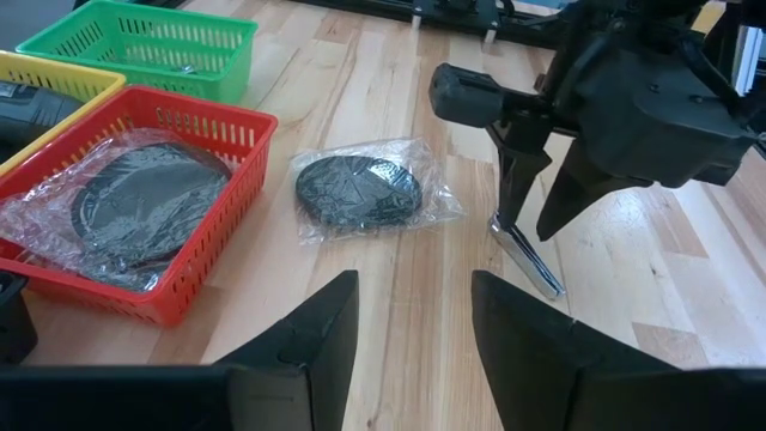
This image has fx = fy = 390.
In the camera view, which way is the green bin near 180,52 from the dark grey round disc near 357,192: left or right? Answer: left
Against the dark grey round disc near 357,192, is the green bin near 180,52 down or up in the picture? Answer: up
